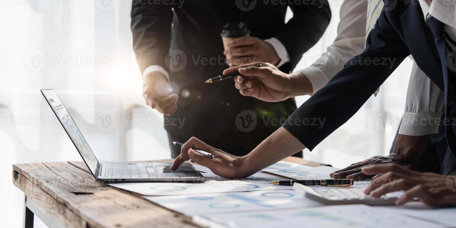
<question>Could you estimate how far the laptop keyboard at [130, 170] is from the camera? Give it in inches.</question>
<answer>approximately 39.0 inches</answer>
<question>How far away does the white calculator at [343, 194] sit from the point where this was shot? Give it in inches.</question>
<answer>approximately 28.5 inches</answer>
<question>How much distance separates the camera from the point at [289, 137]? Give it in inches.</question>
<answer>approximately 37.7 inches</answer>
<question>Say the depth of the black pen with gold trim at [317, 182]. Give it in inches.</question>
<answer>approximately 32.7 inches</answer>
